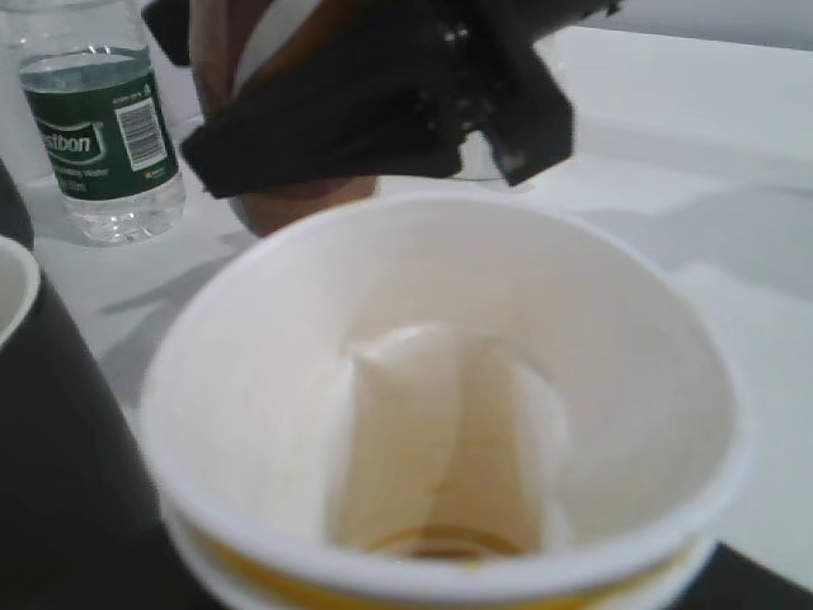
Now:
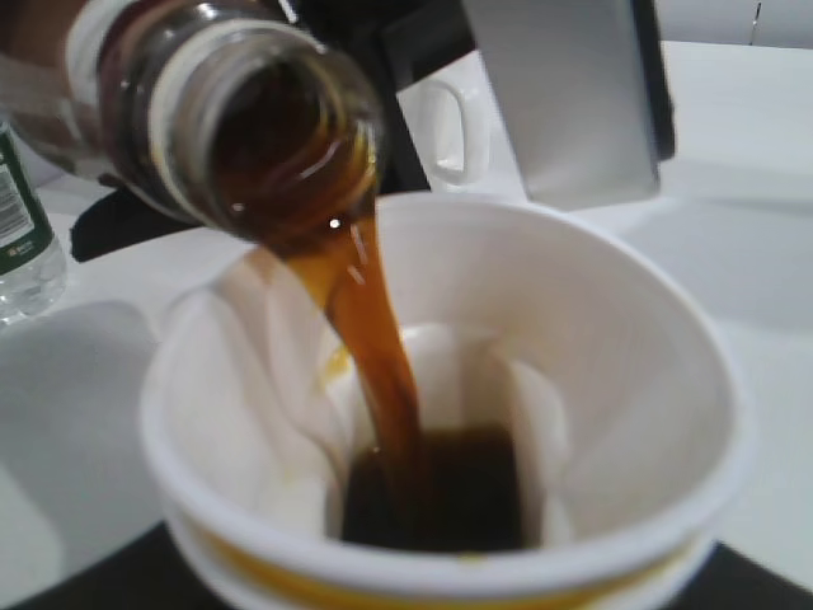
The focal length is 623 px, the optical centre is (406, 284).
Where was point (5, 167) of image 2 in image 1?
[151, 100]
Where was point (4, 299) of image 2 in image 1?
[132, 216]
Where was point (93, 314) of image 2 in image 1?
[205, 239]
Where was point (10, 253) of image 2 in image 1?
[147, 175]
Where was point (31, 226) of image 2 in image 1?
[164, 155]
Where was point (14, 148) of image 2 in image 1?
[157, 86]
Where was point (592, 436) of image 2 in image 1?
moved
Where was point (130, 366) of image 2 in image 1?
hidden
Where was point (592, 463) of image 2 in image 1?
moved
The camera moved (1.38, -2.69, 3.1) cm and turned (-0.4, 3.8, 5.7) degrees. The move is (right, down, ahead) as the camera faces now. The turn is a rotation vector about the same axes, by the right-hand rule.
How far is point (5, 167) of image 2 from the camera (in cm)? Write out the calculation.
Same point in image 1: (151, 100)
Lens distortion: small
Corrected for the turn = (151, 100) rotated by (0.4, -3.8, -5.7) degrees = (83, 119)
Disparity in x = 83 - 5 = 78 px
Pixels from centre = 83 - 406 = -323 px
Depth = (focal length · move right - pixels from centre · move ahead) / disparity = (623 · 1.38 - (-323) · 3.1) / 78 = (859.74 - (-1001.3)) / 78 = 1861.04 / 78 = 23.9 cm
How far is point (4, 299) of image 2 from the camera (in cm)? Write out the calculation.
Same point in image 1: (132, 216)
Lens distortion: small
Corrected for the turn = (132, 216) rotated by (0.4, -3.8, -5.7) degrees = (75, 240)
Disparity in x = 75 - 4 = 71 px
Pixels from centre = 75 - 406 = -331 px
Depth = (focal length · move right - pixels from centre · move ahead) / disparity = (623 · 1.38 - (-331) · 3.1) / 71 = (859.74 - (-1026.1)) / 71 = 1885.84 / 71 = 26.6 cm
